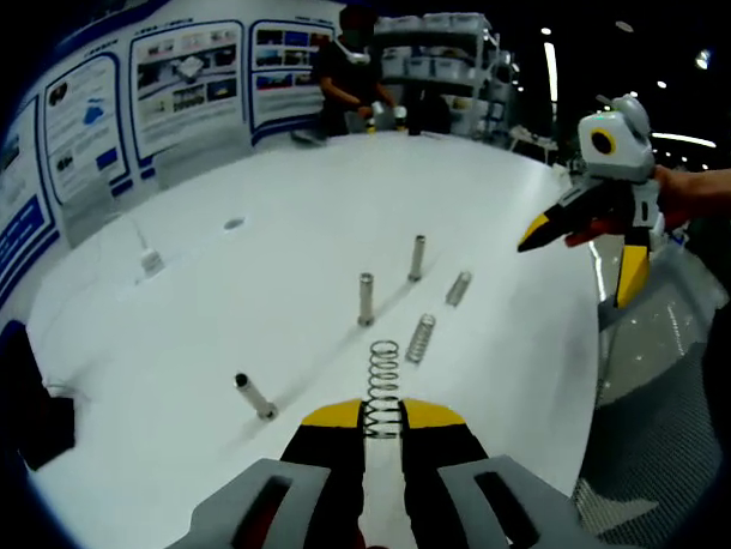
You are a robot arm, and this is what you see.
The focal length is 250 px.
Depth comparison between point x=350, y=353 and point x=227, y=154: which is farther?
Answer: point x=227, y=154
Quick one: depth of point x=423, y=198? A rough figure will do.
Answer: around 517 millimetres
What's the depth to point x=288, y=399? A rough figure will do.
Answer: around 188 millimetres
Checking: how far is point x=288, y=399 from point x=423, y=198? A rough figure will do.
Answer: around 464 millimetres
